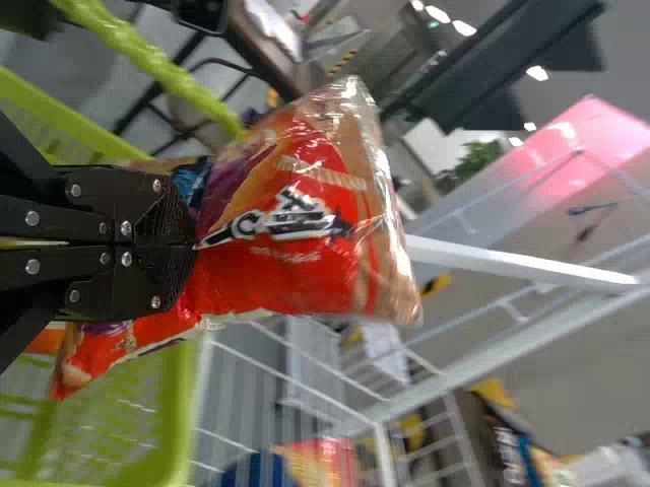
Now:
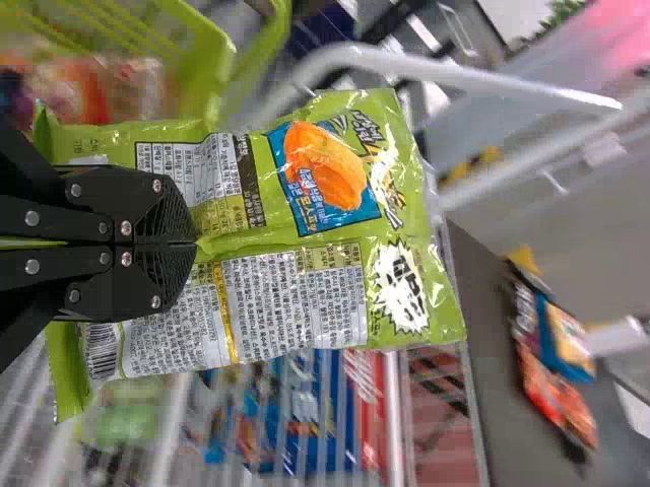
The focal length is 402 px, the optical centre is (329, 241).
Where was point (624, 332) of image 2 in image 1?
[600, 461]
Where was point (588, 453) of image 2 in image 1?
out of view
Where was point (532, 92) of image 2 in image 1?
[551, 274]
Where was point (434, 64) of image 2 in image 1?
[446, 248]
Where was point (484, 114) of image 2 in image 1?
hidden
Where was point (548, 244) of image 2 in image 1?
[516, 374]
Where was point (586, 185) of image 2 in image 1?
[542, 313]
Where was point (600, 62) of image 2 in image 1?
[529, 199]
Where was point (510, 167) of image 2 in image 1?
[524, 346]
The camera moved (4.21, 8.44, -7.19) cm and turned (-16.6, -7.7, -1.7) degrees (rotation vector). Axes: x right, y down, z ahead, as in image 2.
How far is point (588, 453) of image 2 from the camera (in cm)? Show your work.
Same point in image 1: out of view, so can't triangulate
Depth by eye ≈ 121.9 cm
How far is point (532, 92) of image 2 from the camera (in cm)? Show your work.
Same point in image 1: (551, 274)
Lens distortion: small
Without the rotation = (551, 274) rotated by (16.6, 7.7, 1.7) degrees = (633, 162)
Parallax in x = 633 − 532 = 101 px
Pixels from centre = 633 − 329 = 304 px
Depth = (focal length × move right − pixels from centre × move ahead) / parallax = (402 × 4.21 − 304 × (-7.19)) / 101 = (1692.42 − (-2185.76)) / 101 = 3878.18 / 101 = 38.4 cm
